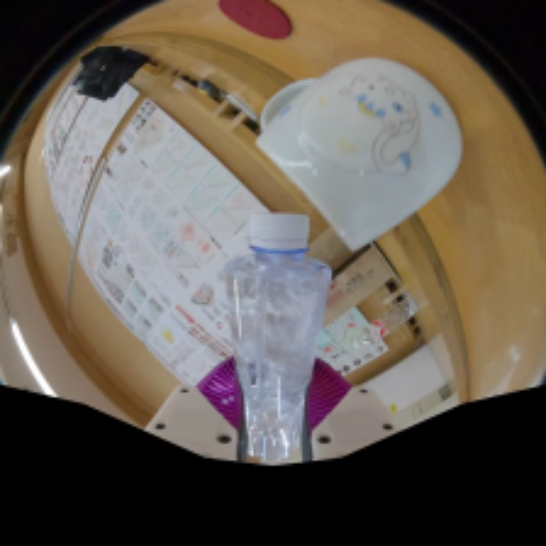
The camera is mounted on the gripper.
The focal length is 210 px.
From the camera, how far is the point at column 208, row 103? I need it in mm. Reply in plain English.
Approximately 586 millimetres.

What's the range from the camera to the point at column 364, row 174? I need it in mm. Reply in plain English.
Approximately 74 millimetres.

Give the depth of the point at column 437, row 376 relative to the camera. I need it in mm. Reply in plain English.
Depth: 593 millimetres.

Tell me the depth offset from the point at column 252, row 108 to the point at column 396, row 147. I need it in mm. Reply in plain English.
-311 millimetres.

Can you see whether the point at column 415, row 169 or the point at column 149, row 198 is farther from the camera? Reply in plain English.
Probably the point at column 149, row 198.

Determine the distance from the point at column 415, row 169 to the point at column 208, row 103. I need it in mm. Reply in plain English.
It comes to 849 millimetres.

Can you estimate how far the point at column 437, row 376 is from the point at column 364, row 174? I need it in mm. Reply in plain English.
Straight line: 956 millimetres.

